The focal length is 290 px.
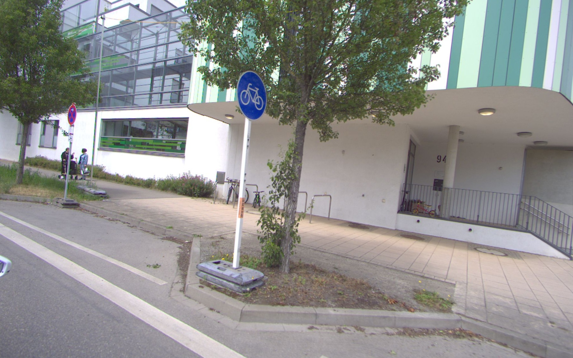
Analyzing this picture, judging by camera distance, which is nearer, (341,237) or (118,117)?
(341,237)

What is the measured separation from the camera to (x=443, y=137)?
38.5ft

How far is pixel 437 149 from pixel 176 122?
14834 mm

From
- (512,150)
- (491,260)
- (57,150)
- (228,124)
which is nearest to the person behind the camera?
(491,260)

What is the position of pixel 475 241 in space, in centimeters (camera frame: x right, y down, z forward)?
(580, 162, 909)

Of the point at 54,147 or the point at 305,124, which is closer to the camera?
the point at 305,124

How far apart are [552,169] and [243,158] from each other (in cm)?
1220

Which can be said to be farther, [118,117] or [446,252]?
[118,117]

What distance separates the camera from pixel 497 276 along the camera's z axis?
18.9 ft

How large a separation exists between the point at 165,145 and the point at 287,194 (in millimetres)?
16831

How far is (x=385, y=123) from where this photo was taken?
4985 mm

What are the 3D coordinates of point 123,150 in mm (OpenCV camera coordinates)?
(-10778, -2335, 19351)

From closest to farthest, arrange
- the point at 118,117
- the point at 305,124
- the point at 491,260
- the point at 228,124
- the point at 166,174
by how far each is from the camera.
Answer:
1. the point at 305,124
2. the point at 491,260
3. the point at 228,124
4. the point at 166,174
5. the point at 118,117

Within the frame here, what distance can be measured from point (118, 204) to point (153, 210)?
1481mm

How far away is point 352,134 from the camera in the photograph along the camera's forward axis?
11.2 m

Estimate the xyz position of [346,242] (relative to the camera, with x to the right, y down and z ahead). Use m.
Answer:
(1.45, 1.33, 7.31)

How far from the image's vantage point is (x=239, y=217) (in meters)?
9.29

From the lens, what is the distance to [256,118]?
3.88 metres

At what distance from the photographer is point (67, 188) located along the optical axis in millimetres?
8854

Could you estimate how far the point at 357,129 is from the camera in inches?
435

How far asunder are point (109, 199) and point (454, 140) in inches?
467

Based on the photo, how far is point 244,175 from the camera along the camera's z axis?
1384 centimetres

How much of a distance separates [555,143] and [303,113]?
36.1 ft
